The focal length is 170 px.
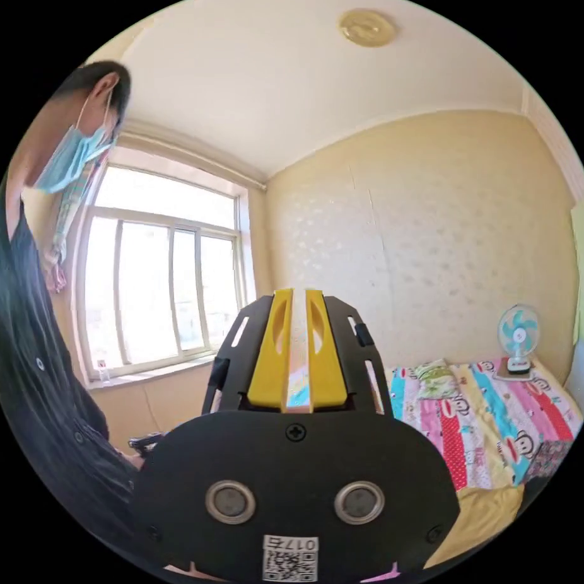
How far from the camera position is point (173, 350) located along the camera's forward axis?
1.448 m

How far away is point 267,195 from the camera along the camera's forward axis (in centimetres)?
242.4

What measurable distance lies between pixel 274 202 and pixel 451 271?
232.0 cm

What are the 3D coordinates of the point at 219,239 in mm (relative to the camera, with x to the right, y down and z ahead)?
(-945, -681, 2095)

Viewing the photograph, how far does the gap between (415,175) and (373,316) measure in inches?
58.05

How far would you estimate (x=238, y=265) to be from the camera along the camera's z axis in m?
2.238

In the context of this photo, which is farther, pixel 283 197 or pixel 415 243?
pixel 283 197

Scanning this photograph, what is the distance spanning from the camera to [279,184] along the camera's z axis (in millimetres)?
2281

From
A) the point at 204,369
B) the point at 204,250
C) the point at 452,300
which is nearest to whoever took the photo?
the point at 452,300

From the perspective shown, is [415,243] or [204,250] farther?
[204,250]

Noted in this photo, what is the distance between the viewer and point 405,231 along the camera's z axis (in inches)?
52.71

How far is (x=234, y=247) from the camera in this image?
7.354ft

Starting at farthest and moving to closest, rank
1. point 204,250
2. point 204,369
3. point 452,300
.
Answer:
point 204,250
point 204,369
point 452,300

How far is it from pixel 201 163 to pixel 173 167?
0.349 m

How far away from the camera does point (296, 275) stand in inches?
83.02

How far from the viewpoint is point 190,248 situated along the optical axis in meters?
1.762

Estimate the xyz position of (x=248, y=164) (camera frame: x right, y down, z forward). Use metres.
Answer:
(-0.613, -1.784, 2.030)

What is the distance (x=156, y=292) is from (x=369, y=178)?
245.0 centimetres

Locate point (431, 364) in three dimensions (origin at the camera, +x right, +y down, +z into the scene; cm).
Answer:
(116.7, 60.0, 109.9)

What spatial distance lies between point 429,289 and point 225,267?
7.337 ft

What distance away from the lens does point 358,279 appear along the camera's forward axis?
5.367ft

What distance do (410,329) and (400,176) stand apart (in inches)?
58.32

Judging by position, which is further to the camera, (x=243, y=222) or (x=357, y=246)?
(x=243, y=222)
